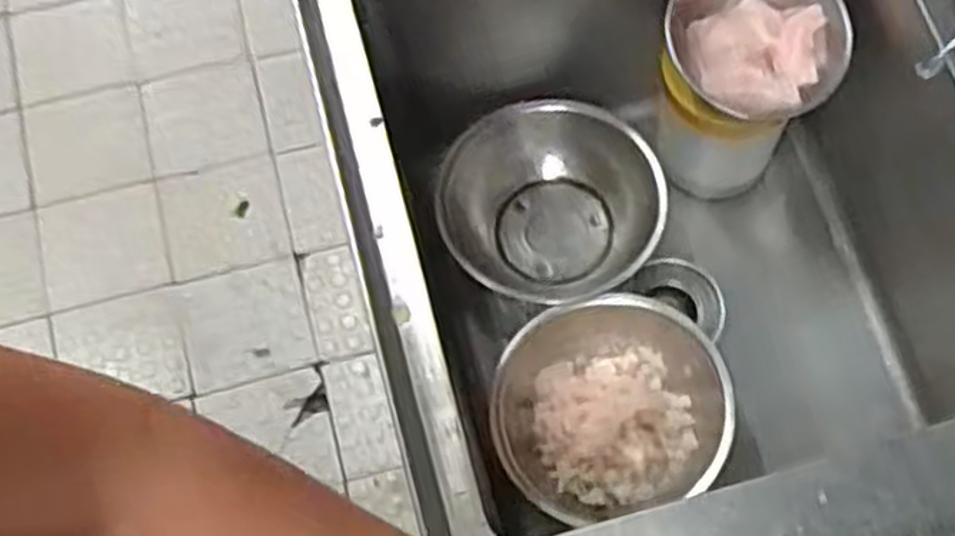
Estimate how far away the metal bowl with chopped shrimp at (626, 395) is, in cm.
99.9
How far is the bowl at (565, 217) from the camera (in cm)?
108.3
